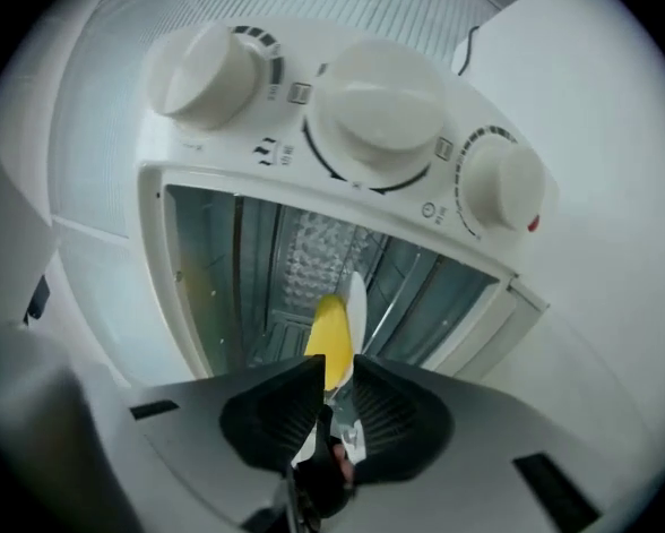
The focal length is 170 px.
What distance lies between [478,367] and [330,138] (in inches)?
7.93

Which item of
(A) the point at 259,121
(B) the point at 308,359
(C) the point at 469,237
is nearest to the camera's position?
(A) the point at 259,121

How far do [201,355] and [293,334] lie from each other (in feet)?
0.902

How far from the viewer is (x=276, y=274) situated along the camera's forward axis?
365 mm

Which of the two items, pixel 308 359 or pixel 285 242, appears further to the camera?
pixel 285 242

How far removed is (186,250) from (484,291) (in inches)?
8.60

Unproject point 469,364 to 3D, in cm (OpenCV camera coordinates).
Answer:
(13.1, 9.4, 12.1)

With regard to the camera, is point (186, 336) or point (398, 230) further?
point (186, 336)

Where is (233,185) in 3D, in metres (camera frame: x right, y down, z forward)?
(-0.040, -0.033, 0.060)

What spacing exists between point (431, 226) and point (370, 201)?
0.099ft

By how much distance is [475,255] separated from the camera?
0.260 ft

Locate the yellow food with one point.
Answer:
(328, 342)

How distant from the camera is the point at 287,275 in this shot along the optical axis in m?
0.368

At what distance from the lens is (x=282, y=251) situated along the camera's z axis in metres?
0.341

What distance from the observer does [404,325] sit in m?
0.183

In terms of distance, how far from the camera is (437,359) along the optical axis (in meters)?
0.138

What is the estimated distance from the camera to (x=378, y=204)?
6.3 cm

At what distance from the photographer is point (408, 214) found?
2.56 inches
